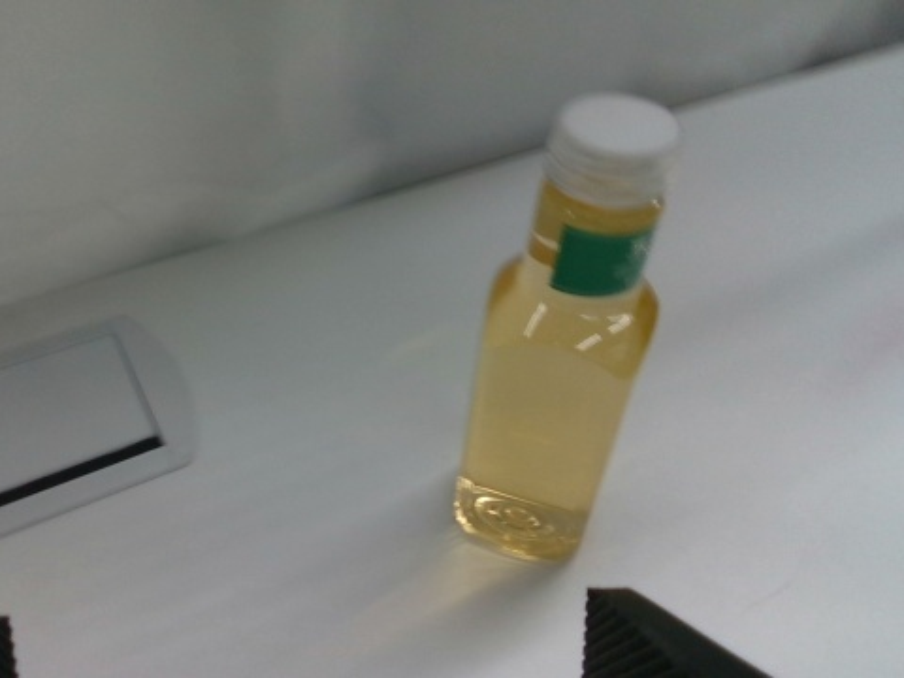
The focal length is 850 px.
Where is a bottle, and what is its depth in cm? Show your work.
Location: (571, 309)
Edge pixels: (491, 298), (644, 349)
Apparent size = sqrt((644 - 491)^2 + (349 - 298)^2) = 161 px
Actual size: about 5.4 cm
Depth = focal length * actual size / apparent size = 850 * 5.4 / 161 = 28.5 cm
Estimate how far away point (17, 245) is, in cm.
47.8
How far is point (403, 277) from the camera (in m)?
0.522
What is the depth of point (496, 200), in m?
0.563
